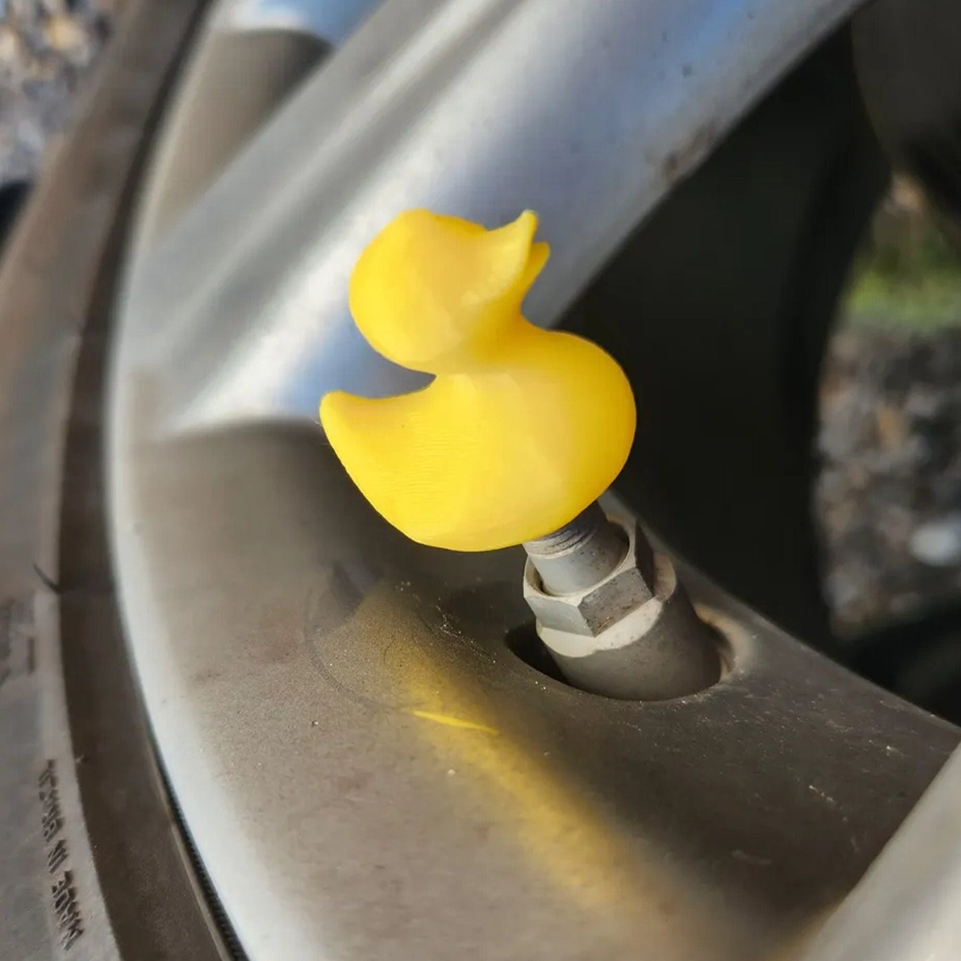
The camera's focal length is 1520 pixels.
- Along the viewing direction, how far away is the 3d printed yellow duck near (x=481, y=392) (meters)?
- 0.124 m
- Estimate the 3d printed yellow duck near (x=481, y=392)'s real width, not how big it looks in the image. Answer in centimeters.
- 2.8 cm
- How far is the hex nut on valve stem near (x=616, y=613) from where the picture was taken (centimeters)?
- 13.8 cm
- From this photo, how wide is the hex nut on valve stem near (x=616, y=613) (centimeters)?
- 1.4 cm
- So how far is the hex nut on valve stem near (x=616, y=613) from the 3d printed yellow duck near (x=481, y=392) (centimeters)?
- 2.7 cm
